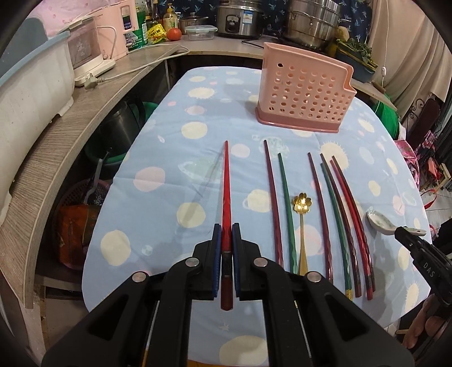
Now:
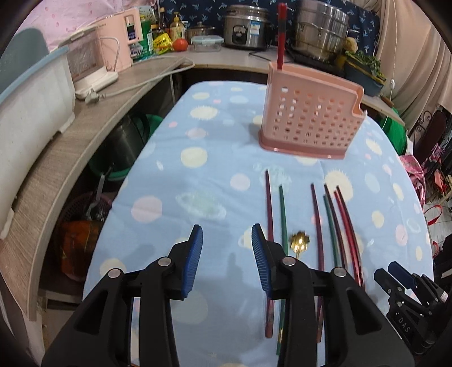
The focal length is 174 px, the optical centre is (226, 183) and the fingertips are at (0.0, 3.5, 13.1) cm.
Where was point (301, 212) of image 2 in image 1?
[300, 177]
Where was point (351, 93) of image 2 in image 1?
[342, 68]
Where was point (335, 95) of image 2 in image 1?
[327, 71]
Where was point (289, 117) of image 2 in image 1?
[285, 92]
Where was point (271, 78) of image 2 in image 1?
[267, 56]
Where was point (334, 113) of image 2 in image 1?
[326, 88]
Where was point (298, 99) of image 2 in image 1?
[293, 75]
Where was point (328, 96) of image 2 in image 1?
[321, 72]
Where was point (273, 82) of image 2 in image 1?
[269, 59]
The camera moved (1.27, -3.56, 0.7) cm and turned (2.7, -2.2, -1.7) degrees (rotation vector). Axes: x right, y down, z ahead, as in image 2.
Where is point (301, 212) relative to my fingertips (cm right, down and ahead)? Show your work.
Match in image 1: (300, 177)
Lens distortion: too large to triangulate
Estimated depth ≈ 23.1 cm
Right of the camera ≈ 10.7 cm
Down from the camera ≈ 4.1 cm
From the fingertips = (right, down, depth) - fingertips = (10.7, 4.1, 23.1) - (0.0, 3.5, 13.1) = (10.7, 0.6, 10.0) cm
Between the fingers? no
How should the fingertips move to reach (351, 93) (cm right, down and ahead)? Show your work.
Match in image 1: (342, 68)
Lens distortion: too large to triangulate
Estimated depth ≈ 18.2 cm
Right of the camera ≈ 18.5 cm
Down from the camera ≈ -13.4 cm
From the fingertips = (right, down, depth) - fingertips = (18.5, -13.4, 18.2) - (0.0, 3.5, 13.1) = (18.5, -16.9, 5.1) cm
Between the fingers? no
